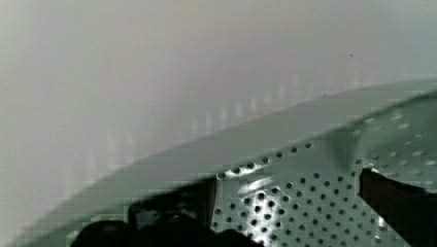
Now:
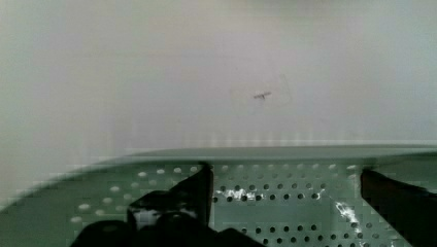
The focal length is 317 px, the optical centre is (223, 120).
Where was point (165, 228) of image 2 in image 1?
on the gripper
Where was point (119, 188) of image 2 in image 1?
out of view
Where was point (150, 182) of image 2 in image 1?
out of view
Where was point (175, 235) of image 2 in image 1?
on the gripper
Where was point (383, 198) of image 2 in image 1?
on the gripper
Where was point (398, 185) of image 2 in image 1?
on the gripper
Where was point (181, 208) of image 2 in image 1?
on the gripper
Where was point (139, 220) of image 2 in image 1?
on the gripper
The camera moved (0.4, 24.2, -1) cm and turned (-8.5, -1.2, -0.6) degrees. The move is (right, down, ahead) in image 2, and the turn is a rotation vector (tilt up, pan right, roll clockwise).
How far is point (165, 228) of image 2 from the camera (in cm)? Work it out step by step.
In image 1: it moves with the camera, so can't triangulate
Depth by eye ≈ 10.0 cm
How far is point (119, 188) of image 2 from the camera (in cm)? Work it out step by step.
In image 1: out of view, so can't triangulate
Depth by eye ≈ 19.0 cm
